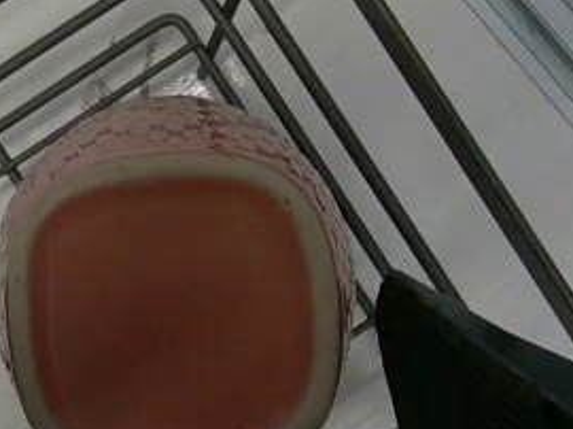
**Question:** Depth of the pink cup at (175, 313) from the viewer, in meters?
**Answer:** Its depth is about 0.126 m.

**Question:** Judging from the image, how far is pixel (300, 342) from the pink cup at (175, 313), in meters?
**Answer:** approx 0.019 m

**Question:** Compare the depth of pixel (402, 185) and pixel (64, 238). Which is farther?
**Answer:** Pixel (402, 185) is the more distant one.

**Question:** which one closer to camera, pixel (489, 277) or pixel (300, 342)?
**Answer:** The nearer one is pixel (300, 342).

**Question:** What is the depth value of pixel (162, 393), in meters?
**Answer:** Roughly 0.127 m from the viewpoint.

**Question:** what is distance of pixel (223, 319) to the camera
Answer in meters.
**Answer:** It's roughly 0.127 m from the lens.

**Question:** Report the depth value at pixel (251, 153). Answer in meters.
**Answer:** That's 0.129 m.

